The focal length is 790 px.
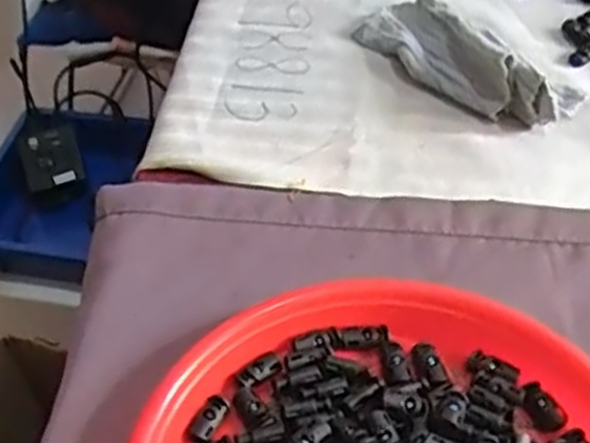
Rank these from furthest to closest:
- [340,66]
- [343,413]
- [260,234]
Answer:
1. [340,66]
2. [260,234]
3. [343,413]

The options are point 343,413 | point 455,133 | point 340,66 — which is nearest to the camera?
point 343,413

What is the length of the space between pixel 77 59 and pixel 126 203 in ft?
2.037

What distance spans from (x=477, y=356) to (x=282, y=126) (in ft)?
0.801

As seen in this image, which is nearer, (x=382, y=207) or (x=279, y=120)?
(x=382, y=207)

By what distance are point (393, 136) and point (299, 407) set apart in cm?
24.2

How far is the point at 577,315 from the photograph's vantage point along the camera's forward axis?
47.6 centimetres

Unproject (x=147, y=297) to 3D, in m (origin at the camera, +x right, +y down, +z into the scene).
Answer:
(-0.090, 0.046, 0.474)

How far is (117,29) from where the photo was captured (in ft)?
3.628

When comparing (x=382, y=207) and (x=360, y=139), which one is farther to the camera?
(x=360, y=139)

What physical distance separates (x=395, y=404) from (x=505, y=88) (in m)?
0.272

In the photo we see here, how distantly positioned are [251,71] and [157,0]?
1.614 feet

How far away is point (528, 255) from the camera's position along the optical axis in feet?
1.661

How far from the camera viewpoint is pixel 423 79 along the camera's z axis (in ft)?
2.037

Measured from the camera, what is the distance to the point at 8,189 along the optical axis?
37.65 inches

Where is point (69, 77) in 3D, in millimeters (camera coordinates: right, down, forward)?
(-304, -194, 1058)

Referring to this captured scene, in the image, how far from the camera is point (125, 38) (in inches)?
43.31

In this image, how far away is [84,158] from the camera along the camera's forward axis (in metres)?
0.985

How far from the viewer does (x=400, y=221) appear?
52.3 centimetres

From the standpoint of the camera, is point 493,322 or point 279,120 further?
point 279,120

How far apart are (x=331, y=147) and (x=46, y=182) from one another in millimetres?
511

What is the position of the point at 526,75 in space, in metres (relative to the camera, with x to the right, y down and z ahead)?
(0.159, -0.100, 0.577)

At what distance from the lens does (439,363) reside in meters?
0.441
